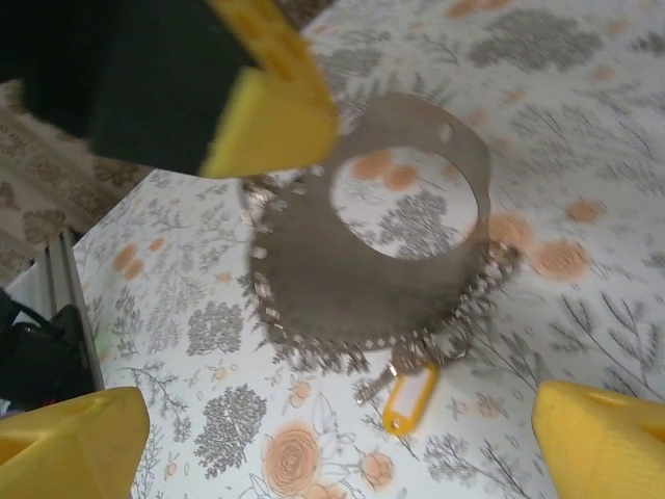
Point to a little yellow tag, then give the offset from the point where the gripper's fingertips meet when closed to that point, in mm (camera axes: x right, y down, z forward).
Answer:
(413,399), offset (44, 52, 143)

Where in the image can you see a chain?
(312, 347)

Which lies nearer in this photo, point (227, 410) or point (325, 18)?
point (227, 410)

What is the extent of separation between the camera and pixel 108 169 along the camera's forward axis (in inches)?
25.37

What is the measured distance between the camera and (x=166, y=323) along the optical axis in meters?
0.385

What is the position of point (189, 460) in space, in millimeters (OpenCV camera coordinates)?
(-104, 150, 286)

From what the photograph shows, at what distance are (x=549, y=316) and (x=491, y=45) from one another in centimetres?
29.1

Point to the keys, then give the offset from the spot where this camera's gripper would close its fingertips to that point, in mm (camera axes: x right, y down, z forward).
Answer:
(373, 387), offset (23, 50, 159)

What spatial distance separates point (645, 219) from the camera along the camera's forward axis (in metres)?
0.232

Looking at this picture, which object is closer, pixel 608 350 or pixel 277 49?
pixel 277 49

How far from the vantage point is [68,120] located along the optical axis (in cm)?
11.5

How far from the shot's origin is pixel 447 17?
46.3 centimetres

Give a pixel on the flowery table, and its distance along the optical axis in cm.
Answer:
(582, 114), 29.6 cm

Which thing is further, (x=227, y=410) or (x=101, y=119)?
(x=227, y=410)

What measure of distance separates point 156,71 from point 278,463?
0.237 meters

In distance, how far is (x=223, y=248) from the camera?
41.1cm

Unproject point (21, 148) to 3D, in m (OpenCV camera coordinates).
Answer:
(-0.444, -0.143, 0.567)

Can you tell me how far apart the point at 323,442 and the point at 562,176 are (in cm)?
23.5

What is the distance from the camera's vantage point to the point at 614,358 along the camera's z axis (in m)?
0.202

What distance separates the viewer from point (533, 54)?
358 mm

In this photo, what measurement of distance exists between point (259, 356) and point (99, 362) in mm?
202
